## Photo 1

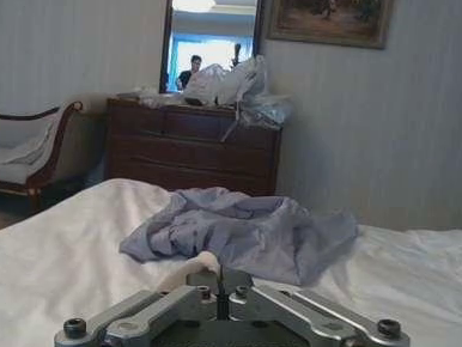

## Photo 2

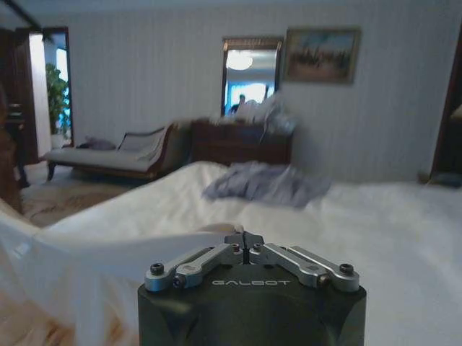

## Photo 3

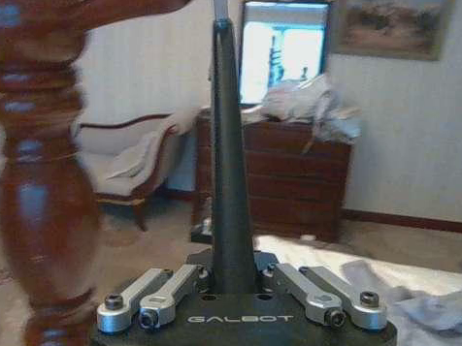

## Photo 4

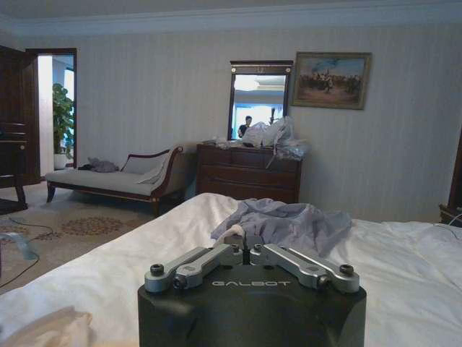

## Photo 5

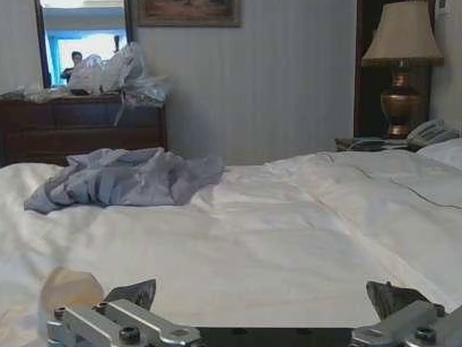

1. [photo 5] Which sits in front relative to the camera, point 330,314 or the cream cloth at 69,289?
The cream cloth at 69,289 is in front.
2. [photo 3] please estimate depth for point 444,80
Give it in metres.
Point 444,80 sits about 3.08 m away.
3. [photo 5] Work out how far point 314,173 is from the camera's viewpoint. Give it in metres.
About 1.34 m.
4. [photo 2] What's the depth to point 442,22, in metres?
Depth: 2.93 m.
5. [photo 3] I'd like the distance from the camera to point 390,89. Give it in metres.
It's about 3.14 m away.
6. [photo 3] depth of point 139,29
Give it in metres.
Roughly 3.22 m.
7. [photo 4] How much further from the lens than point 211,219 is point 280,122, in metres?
I'd say 1.84 m.
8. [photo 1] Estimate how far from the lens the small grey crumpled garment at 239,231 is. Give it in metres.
Roughly 1.00 m from the viewpoint.
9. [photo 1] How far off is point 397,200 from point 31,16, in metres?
approx 3.10 m
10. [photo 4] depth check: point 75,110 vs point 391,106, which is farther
point 75,110
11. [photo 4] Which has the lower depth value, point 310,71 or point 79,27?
It looks like point 310,71 is nearer.
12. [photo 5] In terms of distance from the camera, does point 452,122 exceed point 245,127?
no
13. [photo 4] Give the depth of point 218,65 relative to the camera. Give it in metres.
3.55 m from the camera.
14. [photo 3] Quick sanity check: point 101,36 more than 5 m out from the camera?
no
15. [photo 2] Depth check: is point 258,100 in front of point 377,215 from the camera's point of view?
no
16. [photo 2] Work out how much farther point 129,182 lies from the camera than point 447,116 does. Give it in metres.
The gap is 0.85 m.
